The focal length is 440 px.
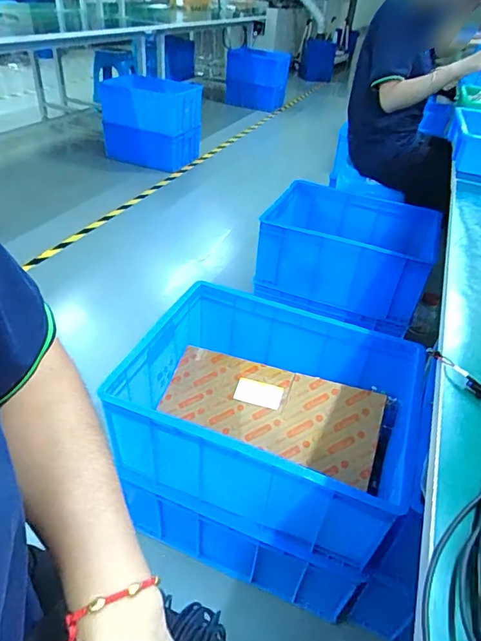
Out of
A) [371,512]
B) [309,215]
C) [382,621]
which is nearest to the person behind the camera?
[371,512]

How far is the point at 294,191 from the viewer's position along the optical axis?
1704 millimetres

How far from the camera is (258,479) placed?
0.742 meters

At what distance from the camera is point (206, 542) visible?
3.010ft

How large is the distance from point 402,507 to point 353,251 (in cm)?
83.8

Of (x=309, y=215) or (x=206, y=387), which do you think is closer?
(x=206, y=387)

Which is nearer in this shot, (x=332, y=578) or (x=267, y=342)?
(x=332, y=578)

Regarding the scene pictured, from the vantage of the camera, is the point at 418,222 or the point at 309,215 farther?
the point at 309,215

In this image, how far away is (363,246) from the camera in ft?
4.221

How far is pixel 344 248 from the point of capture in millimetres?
1318

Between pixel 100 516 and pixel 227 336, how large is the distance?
2.576 ft

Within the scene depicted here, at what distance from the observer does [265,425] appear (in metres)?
0.912

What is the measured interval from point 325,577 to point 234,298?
58.7 cm

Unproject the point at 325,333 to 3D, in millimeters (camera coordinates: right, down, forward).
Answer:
(189, 29, 979)

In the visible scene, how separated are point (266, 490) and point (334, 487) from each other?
14.7 cm

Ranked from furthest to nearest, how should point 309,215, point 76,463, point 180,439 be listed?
point 309,215
point 180,439
point 76,463

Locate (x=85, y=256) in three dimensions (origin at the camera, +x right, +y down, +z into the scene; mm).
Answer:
(-783, -324, 2222)

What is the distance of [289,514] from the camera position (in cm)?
77.1

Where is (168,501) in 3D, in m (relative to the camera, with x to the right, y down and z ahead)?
(-0.141, 0.355, 0.864)

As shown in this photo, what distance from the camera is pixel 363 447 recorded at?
0.840 m

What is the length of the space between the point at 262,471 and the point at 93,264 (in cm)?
179.4

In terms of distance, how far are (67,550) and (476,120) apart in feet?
4.356

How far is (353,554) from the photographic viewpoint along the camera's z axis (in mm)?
749
